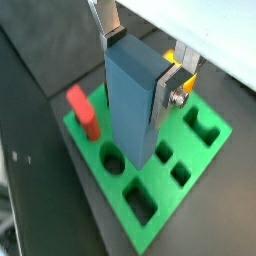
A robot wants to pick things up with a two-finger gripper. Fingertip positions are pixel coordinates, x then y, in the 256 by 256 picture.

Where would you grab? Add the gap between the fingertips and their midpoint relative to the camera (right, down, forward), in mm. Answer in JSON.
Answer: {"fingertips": [[73, 127], [96, 108]], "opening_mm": 48, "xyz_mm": [-73, -16, 287]}

